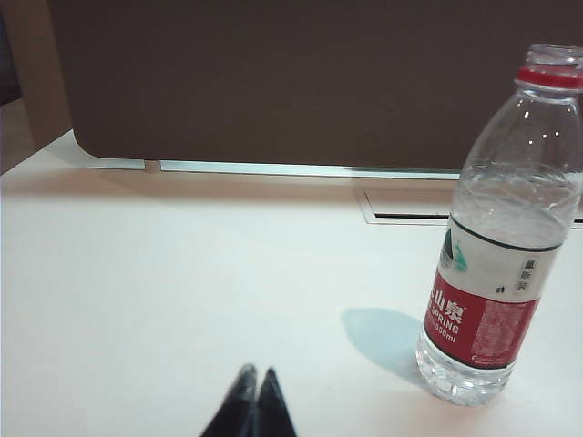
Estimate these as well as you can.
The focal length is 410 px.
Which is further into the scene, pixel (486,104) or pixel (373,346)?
pixel (486,104)
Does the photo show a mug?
no
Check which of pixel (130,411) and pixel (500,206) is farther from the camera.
pixel (130,411)
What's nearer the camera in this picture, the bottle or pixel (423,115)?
bottle
